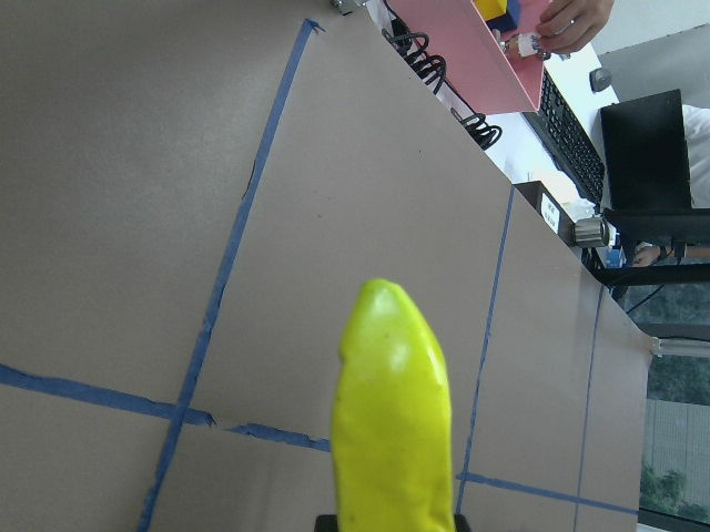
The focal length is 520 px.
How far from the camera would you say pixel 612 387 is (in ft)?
3.43

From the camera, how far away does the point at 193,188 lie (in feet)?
1.19

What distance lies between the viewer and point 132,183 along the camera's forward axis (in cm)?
33.2

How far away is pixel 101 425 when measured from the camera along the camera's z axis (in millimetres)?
314

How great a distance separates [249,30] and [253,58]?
0.070 ft

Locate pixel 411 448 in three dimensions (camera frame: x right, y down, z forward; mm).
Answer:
(17, 54, 154)

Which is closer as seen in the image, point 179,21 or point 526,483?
point 179,21

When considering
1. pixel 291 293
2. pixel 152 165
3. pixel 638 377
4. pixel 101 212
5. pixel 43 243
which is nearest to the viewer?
pixel 43 243

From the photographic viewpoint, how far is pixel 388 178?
1.735 ft

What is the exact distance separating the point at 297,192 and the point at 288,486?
0.796ft

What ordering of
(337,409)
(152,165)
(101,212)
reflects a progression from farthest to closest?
(152,165) → (101,212) → (337,409)

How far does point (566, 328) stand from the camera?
0.87 metres

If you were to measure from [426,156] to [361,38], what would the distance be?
146 millimetres

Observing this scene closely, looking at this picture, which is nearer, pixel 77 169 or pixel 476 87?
pixel 77 169

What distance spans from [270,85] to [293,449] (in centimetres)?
29.8

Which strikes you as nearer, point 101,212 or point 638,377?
point 101,212

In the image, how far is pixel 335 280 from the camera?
18.41 inches

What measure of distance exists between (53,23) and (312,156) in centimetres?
20.9

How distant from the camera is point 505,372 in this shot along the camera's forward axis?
0.70 meters

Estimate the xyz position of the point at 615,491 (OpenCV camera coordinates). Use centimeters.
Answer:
(52.4, 45.0, 103.8)

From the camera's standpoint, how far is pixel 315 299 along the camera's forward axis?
0.45 m

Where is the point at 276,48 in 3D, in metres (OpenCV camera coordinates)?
(-0.065, -0.182, 0.424)

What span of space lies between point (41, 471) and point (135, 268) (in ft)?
0.42
